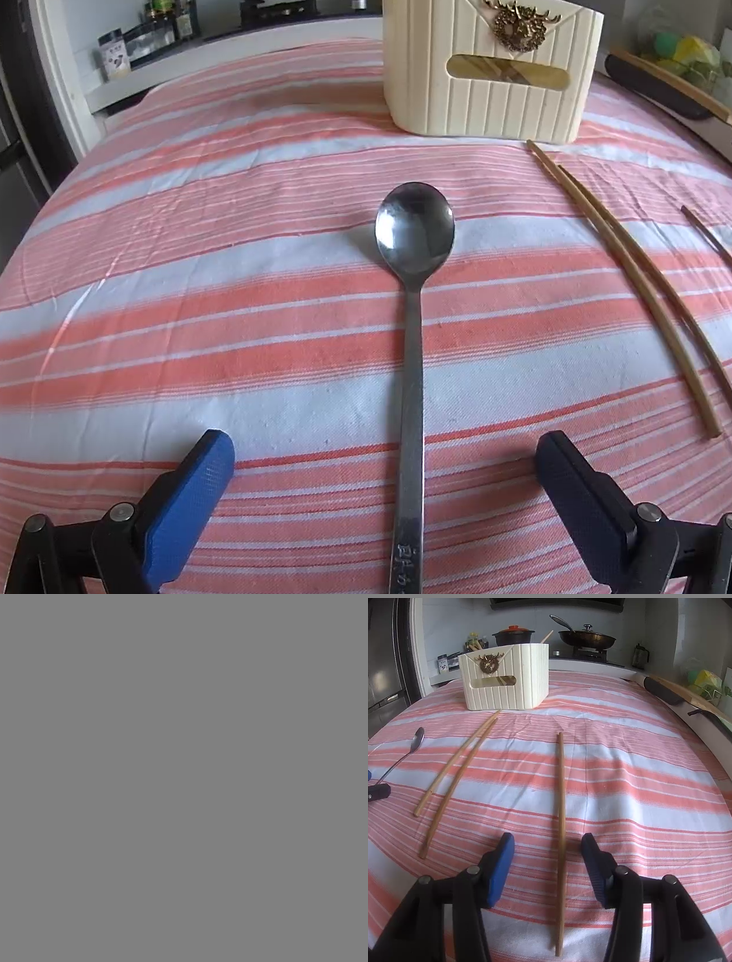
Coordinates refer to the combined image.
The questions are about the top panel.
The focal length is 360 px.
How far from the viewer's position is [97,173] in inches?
10.58

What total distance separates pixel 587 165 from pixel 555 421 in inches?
8.44

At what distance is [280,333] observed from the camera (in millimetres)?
135

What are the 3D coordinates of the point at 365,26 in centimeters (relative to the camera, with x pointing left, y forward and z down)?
(0.8, 52.6, -50.0)

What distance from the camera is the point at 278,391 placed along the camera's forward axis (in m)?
0.119

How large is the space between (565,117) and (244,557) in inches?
12.91

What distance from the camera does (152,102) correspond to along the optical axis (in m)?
0.426

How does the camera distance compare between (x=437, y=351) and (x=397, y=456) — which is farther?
(x=437, y=351)

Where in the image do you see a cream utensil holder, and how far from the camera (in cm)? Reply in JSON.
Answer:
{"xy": [487, 59], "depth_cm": 20.0}

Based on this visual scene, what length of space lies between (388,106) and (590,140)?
0.604 feet

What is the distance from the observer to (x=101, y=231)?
7.83 inches

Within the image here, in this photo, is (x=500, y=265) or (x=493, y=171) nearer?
(x=500, y=265)

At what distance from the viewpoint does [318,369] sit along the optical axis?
0.408 ft

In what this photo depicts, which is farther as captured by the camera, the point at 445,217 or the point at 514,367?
the point at 445,217

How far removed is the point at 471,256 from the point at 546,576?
132 millimetres

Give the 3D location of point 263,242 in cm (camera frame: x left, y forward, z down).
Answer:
(5.0, 17.2, -2.7)

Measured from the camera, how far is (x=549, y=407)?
0.358 feet

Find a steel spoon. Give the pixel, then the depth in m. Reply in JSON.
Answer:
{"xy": [412, 390], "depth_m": 0.116}

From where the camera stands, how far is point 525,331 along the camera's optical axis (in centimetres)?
13.0
